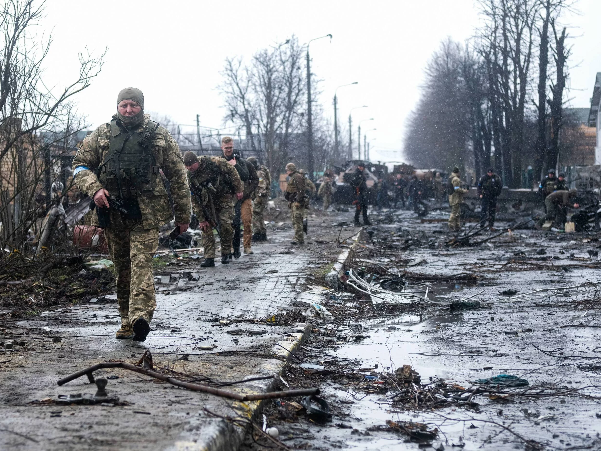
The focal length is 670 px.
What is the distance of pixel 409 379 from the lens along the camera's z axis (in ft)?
13.2

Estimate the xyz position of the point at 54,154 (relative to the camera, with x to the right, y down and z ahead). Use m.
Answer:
(-3.12, -0.90, 8.54)

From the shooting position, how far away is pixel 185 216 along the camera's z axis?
496cm

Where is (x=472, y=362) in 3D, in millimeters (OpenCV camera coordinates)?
(1169, 929, 4568)

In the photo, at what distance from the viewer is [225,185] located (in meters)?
9.44

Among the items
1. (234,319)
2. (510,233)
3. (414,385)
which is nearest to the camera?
(414,385)

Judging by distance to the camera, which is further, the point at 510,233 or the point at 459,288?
the point at 510,233

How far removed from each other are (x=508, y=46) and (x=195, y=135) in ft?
82.5

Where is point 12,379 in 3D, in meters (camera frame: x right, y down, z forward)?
(-1.54, 0.82, 3.60)

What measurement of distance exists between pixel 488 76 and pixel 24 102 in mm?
31442

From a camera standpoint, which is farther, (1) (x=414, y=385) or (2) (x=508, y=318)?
(2) (x=508, y=318)

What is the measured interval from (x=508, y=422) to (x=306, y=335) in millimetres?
2381

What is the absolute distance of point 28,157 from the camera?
8.14m

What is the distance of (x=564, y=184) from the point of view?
61.7 ft

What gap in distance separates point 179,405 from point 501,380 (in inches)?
77.7

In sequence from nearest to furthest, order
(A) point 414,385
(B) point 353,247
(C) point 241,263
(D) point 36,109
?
(A) point 414,385 → (D) point 36,109 → (C) point 241,263 → (B) point 353,247

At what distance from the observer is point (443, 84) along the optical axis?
170 feet

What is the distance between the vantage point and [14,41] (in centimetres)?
799

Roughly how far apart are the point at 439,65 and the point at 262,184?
44.8 m

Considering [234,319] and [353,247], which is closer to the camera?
[234,319]

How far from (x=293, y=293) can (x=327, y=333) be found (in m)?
1.54

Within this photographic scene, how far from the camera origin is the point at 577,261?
424 inches

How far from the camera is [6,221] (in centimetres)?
815
